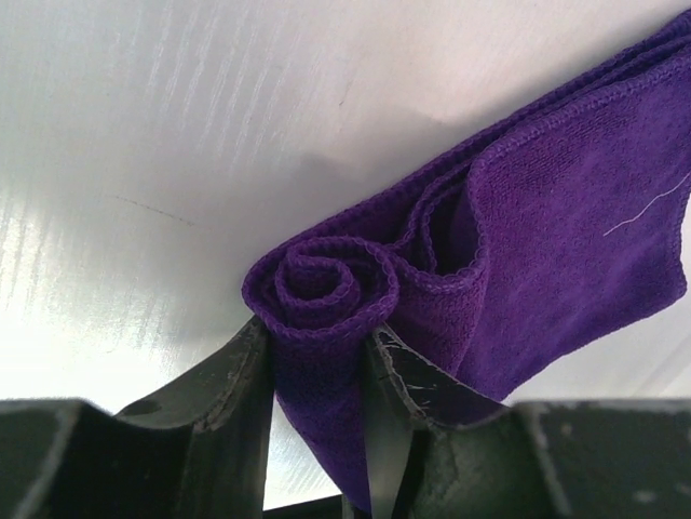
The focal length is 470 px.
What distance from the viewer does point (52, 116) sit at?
8.8cm

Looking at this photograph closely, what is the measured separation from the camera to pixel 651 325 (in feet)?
1.114

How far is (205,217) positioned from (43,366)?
5.9 centimetres

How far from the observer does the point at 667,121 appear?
175 millimetres

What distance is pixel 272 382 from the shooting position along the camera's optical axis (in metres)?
0.124

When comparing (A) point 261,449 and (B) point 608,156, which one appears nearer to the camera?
(A) point 261,449

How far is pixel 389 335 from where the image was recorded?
117mm

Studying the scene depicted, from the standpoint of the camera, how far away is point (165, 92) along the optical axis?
3.80 inches

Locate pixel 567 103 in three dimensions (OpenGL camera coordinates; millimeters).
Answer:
(72, 51, -154)

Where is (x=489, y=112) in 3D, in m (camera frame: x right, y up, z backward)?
(0.045, 0.046, -0.147)

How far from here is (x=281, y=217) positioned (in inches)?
5.11

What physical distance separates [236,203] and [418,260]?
2.28 inches

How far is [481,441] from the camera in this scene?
4.3 centimetres

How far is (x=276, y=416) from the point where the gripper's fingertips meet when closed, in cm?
5.9

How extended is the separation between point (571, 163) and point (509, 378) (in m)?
0.118

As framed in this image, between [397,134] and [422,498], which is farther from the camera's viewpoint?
[397,134]

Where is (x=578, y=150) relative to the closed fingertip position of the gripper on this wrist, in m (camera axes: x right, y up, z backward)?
(0.089, 0.056, -0.014)

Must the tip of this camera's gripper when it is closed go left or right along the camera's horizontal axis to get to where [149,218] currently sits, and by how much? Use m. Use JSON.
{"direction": "left", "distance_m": 0.038}

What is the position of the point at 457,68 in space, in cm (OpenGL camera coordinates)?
(3.1, 5.3, -13.1)

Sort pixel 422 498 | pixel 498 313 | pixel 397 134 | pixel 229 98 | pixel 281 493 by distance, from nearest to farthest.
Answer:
pixel 422 498 → pixel 229 98 → pixel 397 134 → pixel 498 313 → pixel 281 493

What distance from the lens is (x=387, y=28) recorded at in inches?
4.47

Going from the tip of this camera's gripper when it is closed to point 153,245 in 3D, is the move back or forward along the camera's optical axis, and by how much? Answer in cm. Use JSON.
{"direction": "back", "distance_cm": 3.4}

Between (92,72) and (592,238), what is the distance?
0.192 m

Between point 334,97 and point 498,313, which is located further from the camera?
point 498,313

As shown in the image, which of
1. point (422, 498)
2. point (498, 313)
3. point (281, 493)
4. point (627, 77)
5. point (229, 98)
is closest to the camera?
point (422, 498)

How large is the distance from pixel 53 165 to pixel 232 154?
3.9cm

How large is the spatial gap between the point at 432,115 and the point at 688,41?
0.327ft
